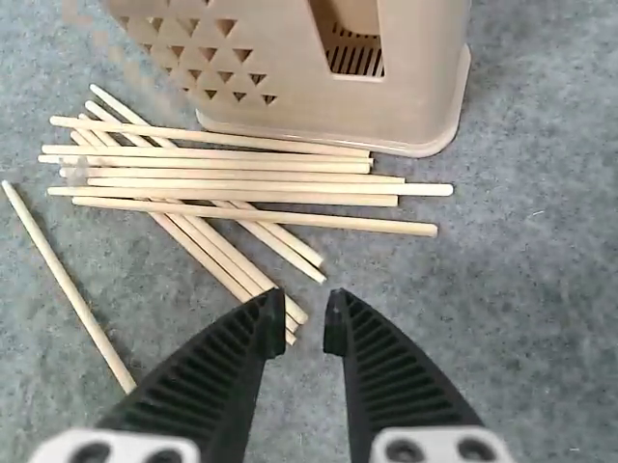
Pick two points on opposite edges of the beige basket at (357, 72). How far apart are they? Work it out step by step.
Real span ~ 14.8 cm
Edge pixels: (172, 78), (466, 78)
Span in pixels = 466 - 172 = 294 px
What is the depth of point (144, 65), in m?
0.290
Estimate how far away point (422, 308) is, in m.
0.196
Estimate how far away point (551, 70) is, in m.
0.222
